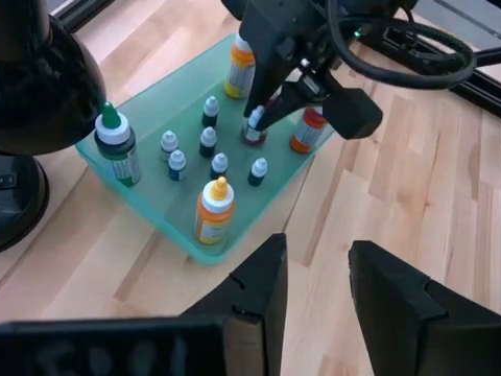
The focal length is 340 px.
### For the green cap at <112, 121> to have a larger x coordinate than the yellow cap at <218, 191>, which way must the x-axis increase across the image: left or right?
Left

### If a robot sorting these two by position mixed up its rule and ordered them right-to-left instead of left-to-right, which comes first, the green cap at <112, 121> or the yellow cap at <218, 191>?
The yellow cap

